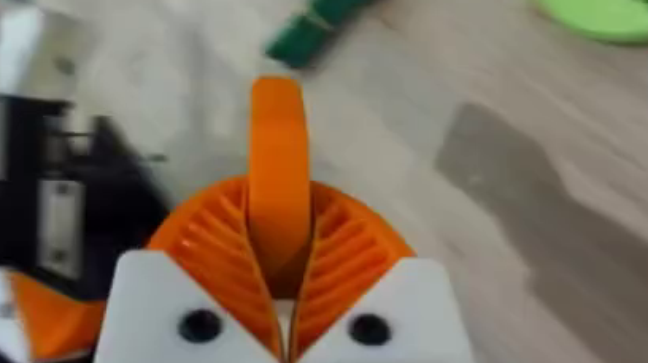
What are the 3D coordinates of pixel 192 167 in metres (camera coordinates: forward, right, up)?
(0.483, -0.111, 0.012)

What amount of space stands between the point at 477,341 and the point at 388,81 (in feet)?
0.504

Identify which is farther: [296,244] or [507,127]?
[507,127]

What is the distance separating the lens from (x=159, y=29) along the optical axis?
0.513m

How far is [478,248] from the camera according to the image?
0.311 meters

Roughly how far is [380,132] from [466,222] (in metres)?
0.076

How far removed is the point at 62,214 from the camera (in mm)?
329

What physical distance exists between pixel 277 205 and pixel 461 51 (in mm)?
185

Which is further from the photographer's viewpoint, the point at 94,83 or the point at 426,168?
the point at 94,83

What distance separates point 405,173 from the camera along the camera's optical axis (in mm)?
341

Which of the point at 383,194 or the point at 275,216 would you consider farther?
the point at 383,194

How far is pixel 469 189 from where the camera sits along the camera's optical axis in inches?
12.40

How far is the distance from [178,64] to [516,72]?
29.8 cm

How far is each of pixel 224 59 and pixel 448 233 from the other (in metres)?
0.230

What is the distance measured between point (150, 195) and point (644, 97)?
40.0cm

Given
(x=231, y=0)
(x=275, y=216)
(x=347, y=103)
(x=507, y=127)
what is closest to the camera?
(x=275, y=216)

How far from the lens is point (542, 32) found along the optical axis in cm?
29.0

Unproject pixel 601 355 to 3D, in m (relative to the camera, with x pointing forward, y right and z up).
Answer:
(0.271, 0.123, -0.078)

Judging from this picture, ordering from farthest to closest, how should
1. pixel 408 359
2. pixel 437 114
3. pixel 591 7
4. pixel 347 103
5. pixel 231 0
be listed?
pixel 231 0 > pixel 347 103 > pixel 437 114 > pixel 591 7 > pixel 408 359

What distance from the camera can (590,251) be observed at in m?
0.275

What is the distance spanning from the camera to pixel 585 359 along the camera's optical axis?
0.275 m

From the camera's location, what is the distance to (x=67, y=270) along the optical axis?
0.329 meters

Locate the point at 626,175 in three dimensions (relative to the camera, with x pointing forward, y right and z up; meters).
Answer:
(0.265, 0.131, 0.003)
